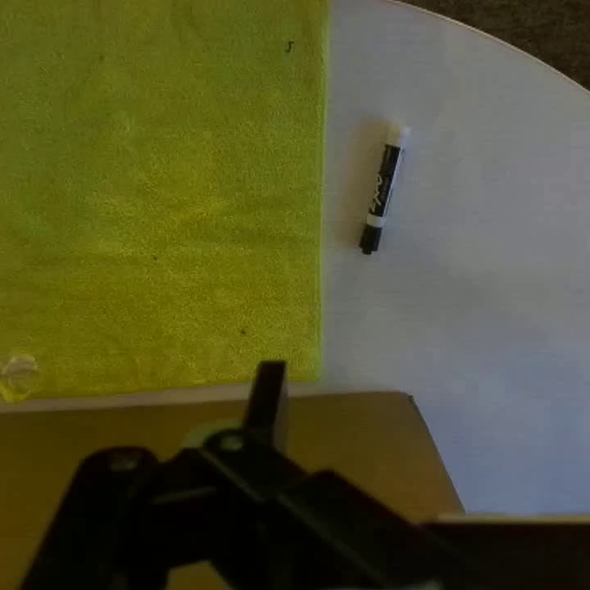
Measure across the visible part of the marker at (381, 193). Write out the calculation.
Real size ≈ 12.0 cm
Edges: (365, 253), (401, 125)
Apparent size = sqrt((401 - 365)^2 + (253 - 125)^2) = 133 px
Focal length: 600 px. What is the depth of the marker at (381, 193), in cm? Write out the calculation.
Distance from the camera = focal length * real size / apparent size = 600 * 12.0 / 133 = 54.1 cm
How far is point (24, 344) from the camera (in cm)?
58.1
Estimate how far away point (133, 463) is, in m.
0.106
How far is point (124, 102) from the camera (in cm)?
50.8
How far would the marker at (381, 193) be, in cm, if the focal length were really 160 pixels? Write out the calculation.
Distance from the camera = focal length * real size / apparent size = 160 * 12.0 / 133 = 14.4 cm
